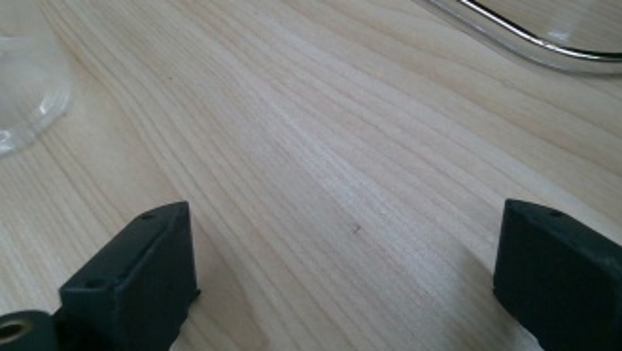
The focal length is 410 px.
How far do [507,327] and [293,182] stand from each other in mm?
65

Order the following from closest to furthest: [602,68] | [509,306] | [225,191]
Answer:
[509,306] → [225,191] → [602,68]

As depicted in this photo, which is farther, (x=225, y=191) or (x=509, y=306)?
(x=225, y=191)

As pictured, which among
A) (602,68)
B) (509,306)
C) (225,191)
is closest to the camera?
(509,306)

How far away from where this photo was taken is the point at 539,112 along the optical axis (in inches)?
5.16

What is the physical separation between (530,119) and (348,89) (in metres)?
0.058

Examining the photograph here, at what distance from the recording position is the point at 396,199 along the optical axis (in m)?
0.114

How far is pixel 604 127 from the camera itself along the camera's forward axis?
0.419 ft

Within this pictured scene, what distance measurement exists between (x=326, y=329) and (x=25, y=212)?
0.088 metres

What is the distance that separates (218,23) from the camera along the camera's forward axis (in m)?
0.154

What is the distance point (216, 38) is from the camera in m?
0.150

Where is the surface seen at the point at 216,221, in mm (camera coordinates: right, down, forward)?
(-25, 13, 110)

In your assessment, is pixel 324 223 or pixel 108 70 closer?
pixel 324 223

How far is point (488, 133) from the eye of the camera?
12.6 centimetres

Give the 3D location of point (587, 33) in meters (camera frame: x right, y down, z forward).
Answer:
(0.100, -0.052, 0.151)

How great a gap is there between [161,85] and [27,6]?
7.4cm

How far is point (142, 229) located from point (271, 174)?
0.049 m

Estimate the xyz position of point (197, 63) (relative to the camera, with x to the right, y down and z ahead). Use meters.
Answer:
(-0.039, -0.039, 0.143)

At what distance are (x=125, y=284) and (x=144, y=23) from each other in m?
0.125

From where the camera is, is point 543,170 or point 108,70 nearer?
point 543,170

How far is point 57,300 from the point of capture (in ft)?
0.321

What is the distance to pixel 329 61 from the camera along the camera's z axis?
14.3 centimetres

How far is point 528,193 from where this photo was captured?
0.115m
